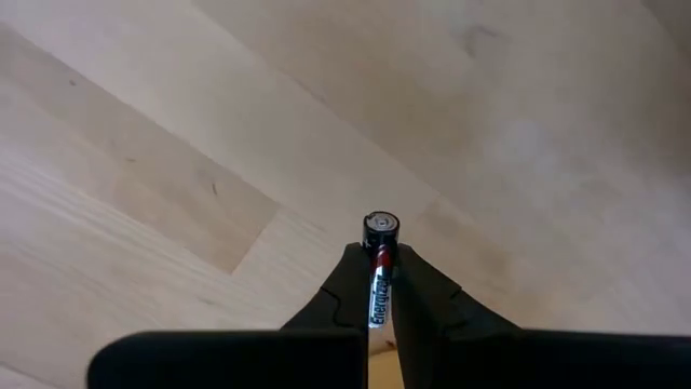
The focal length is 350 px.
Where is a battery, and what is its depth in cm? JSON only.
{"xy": [380, 223], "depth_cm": 9.7}
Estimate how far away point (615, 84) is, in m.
0.129
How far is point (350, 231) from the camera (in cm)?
15.9
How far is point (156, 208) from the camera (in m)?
0.155
